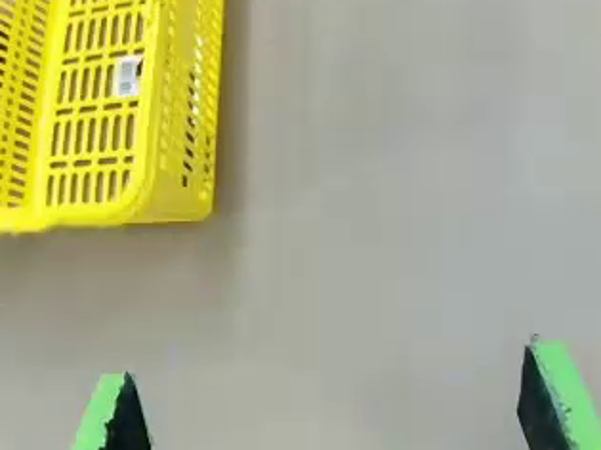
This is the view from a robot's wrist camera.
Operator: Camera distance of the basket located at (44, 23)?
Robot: Around 644 millimeters.
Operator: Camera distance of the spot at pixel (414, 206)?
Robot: Around 540 millimeters.
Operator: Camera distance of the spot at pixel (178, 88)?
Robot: Around 469 millimeters.
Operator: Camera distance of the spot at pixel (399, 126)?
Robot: Around 555 millimeters.
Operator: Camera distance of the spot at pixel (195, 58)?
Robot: Around 520 millimeters.
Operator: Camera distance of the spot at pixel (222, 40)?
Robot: Around 592 millimeters.
